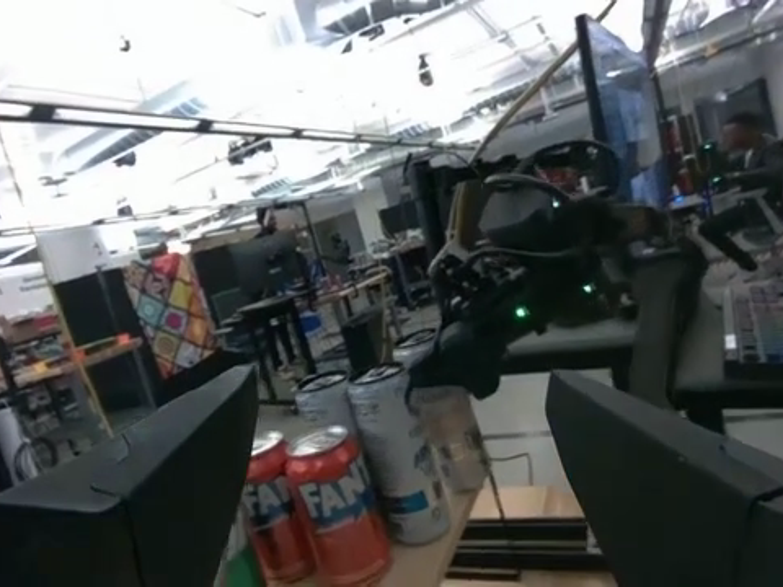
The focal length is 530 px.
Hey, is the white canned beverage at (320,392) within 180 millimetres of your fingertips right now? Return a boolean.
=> False
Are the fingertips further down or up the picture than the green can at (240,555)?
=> Up
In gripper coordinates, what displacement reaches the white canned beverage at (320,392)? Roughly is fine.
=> Left 43 millimetres, then down 188 millimetres, then forward 325 millimetres
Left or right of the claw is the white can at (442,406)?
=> Right
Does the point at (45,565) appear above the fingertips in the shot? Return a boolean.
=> False
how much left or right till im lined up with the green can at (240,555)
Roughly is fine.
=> Left 98 millimetres
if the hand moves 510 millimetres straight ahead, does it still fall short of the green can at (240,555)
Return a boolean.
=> False
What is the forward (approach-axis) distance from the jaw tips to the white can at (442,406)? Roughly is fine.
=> Approx. 351 millimetres
